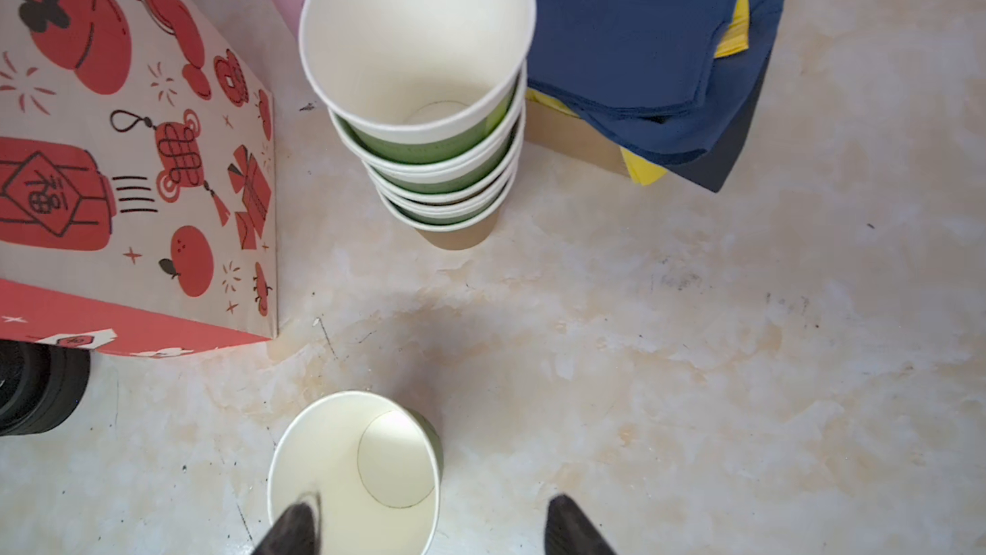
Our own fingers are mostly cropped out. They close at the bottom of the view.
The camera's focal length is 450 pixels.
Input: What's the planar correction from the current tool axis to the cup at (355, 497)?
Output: 4.6 cm to the left / 18.2 cm down
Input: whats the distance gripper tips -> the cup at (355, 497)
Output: approx. 23.8 cm
